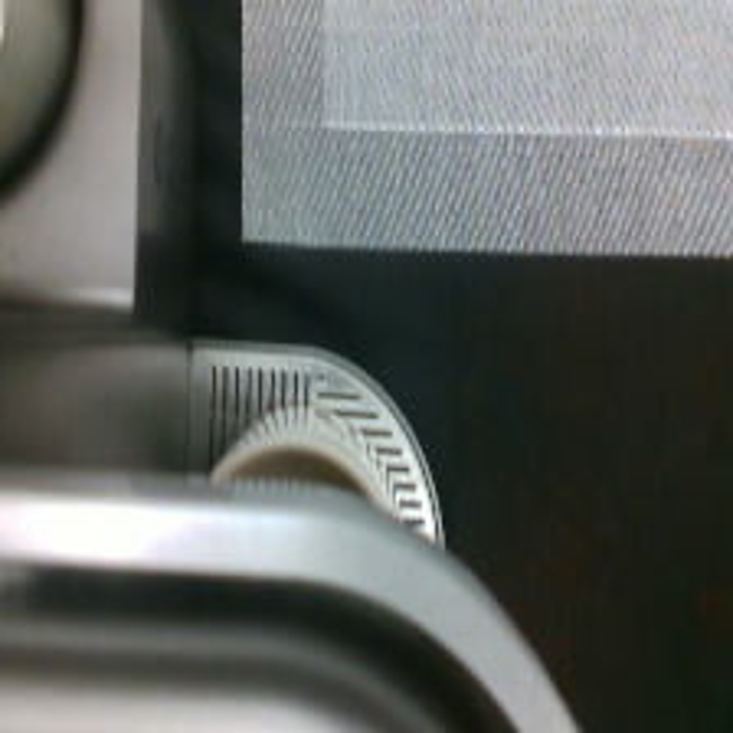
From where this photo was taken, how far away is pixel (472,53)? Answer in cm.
42.1 cm
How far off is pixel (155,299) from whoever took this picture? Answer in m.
0.316 m
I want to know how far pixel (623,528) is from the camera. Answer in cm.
42.6 cm
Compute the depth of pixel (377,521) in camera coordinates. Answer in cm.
13.3 cm
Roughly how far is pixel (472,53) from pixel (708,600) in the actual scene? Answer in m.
0.228 m
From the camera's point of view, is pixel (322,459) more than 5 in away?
yes
